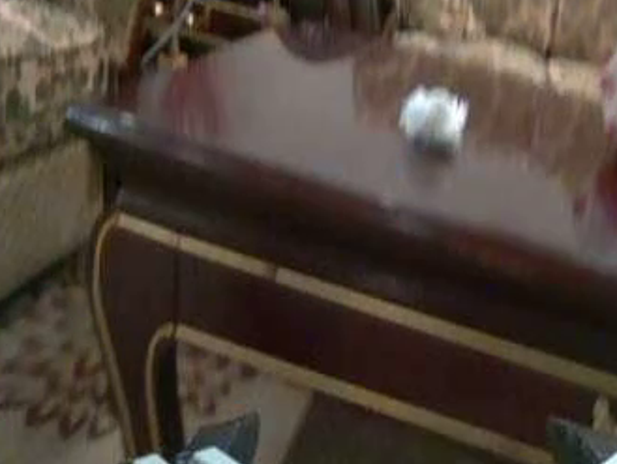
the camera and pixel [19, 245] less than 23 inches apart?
no
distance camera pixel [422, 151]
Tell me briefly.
Its depth is about 29.6 inches.
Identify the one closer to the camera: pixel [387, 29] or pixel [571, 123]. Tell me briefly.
It looks like pixel [571, 123] is nearer.
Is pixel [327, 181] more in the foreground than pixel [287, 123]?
yes
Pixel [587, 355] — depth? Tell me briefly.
Around 24.5 inches.
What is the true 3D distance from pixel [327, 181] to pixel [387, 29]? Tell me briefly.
52.3 inches or so.
